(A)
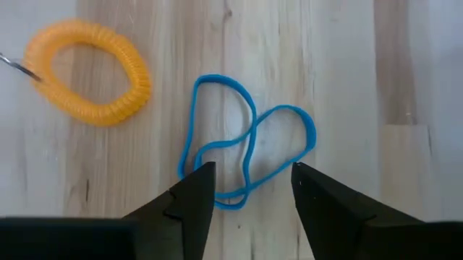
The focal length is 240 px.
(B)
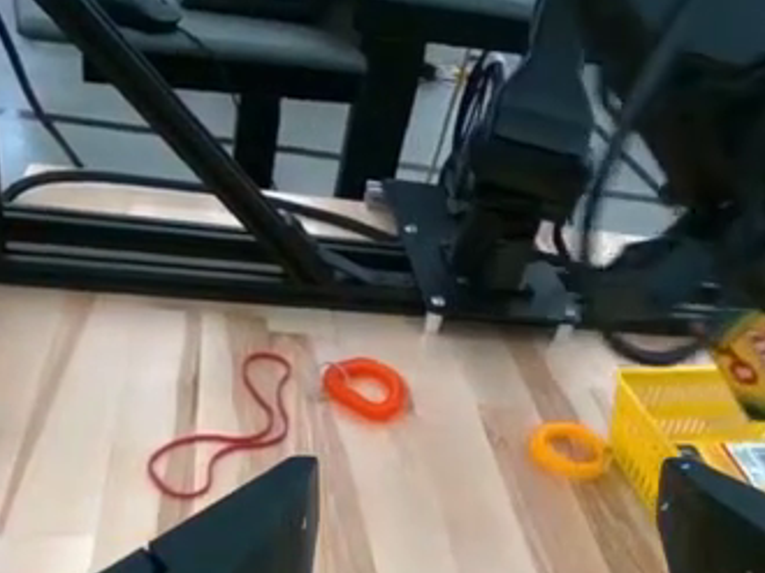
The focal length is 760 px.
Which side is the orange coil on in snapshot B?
right
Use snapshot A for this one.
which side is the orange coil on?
left
